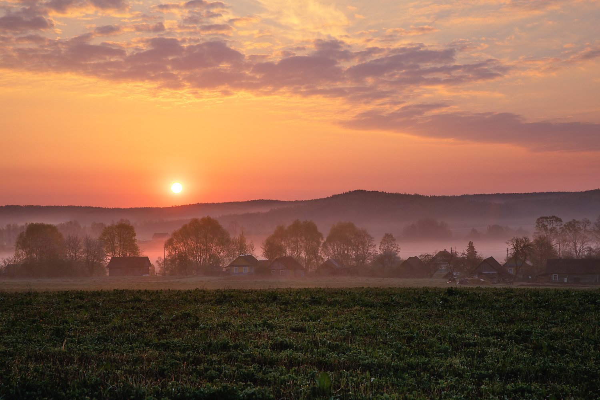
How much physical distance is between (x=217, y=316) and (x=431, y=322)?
8.97 metres

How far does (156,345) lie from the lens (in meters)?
15.5

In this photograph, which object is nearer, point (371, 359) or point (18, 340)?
point (371, 359)

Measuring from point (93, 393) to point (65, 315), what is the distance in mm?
11156

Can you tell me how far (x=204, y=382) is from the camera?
453 inches

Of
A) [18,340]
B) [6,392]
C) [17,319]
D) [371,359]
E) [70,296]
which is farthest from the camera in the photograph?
[70,296]

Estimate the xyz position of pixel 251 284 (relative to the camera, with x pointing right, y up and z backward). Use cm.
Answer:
(-712, -1224, -6988)

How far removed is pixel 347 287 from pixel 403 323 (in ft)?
55.9

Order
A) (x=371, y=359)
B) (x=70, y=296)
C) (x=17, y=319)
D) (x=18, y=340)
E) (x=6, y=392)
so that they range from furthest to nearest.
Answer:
(x=70, y=296), (x=17, y=319), (x=18, y=340), (x=371, y=359), (x=6, y=392)

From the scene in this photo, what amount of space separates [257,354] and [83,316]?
1000 cm

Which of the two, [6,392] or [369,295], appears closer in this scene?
[6,392]

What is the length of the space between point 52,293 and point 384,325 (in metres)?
21.2

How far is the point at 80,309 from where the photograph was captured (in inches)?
899

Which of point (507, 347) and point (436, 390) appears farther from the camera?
point (507, 347)

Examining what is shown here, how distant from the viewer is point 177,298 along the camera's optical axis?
26406mm

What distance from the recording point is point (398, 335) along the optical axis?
55.4 feet

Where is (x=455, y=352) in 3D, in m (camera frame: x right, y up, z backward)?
(4.77, -4.70, -14.80)

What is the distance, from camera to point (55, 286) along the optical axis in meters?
63.3

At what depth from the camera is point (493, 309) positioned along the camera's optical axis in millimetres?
22703

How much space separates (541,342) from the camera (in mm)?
15656

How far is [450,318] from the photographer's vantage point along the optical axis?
20.5m

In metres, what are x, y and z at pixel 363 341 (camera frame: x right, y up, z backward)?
(2.10, -4.69, -15.88)

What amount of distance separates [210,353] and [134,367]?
97.2 inches
